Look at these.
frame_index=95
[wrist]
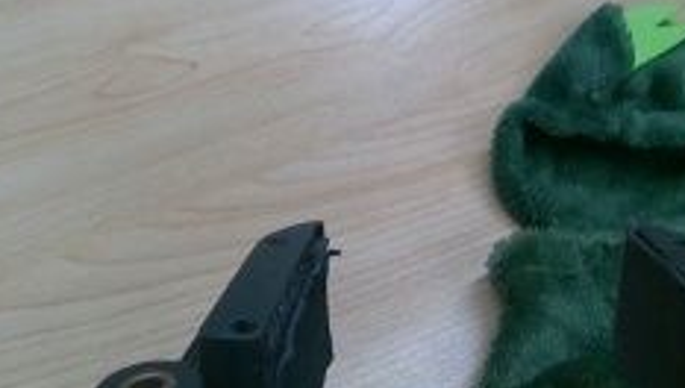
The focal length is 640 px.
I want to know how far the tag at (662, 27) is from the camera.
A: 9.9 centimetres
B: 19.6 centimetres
B
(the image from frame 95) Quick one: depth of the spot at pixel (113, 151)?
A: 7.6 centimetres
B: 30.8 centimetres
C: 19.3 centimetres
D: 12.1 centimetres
C
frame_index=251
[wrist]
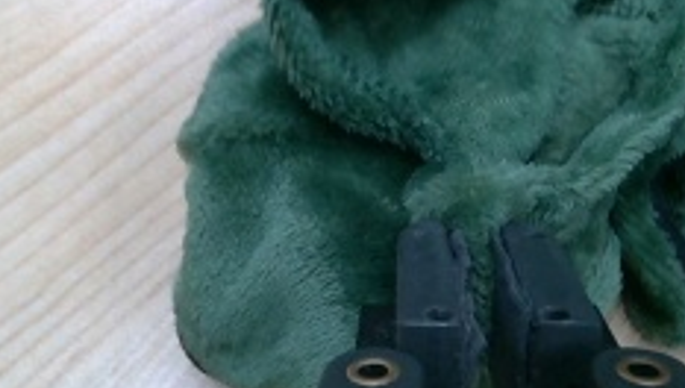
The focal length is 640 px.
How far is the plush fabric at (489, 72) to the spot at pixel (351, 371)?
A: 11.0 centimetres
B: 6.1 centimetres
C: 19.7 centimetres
B
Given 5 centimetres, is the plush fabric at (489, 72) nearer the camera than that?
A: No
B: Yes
A
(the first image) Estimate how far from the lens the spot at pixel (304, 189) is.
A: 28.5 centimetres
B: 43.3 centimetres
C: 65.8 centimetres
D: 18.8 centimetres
D
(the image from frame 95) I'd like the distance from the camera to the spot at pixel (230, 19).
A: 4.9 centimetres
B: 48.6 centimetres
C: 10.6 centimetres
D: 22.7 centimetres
D
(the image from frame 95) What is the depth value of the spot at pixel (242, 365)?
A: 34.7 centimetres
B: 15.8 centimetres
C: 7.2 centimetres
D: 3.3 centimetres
C
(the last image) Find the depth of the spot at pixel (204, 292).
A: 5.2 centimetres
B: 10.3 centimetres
B
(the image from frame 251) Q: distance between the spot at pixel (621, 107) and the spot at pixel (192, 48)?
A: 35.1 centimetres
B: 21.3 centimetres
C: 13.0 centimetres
C
